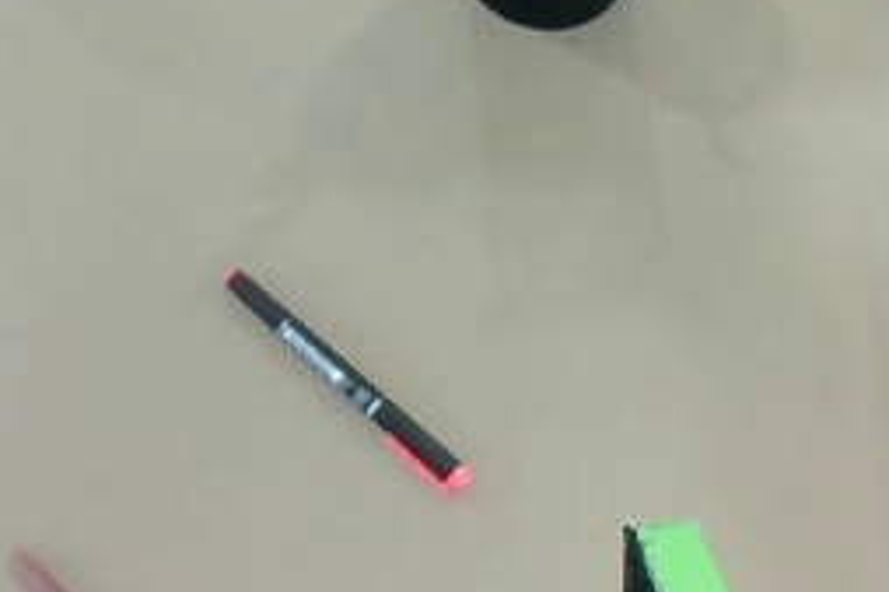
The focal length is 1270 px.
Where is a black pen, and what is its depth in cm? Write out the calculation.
Pixel: (327, 362)
Edge pixels: (229, 280), (464, 489)
Size in the image = √((464 - 229)² + (489 - 280)²) = 314 px
Physical size ≈ 13.5 cm
Distance from the camera = focal length · physical size / size in the image = 1270 · 13.5 / 314 = 54.6 cm
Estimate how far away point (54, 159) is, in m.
0.585
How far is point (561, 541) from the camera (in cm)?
50.6
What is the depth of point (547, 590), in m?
0.499
